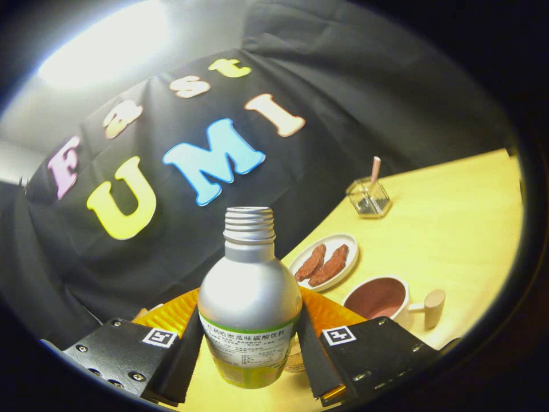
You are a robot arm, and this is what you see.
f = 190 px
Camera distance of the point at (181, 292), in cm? 56.9 centimetres
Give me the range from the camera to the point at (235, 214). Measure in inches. 3.9 inches
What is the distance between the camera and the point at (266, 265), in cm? 9.9 centimetres
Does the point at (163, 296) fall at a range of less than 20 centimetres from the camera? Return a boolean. false
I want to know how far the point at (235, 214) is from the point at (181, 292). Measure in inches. 26.6 inches
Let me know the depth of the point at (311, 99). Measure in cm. 89.1 centimetres
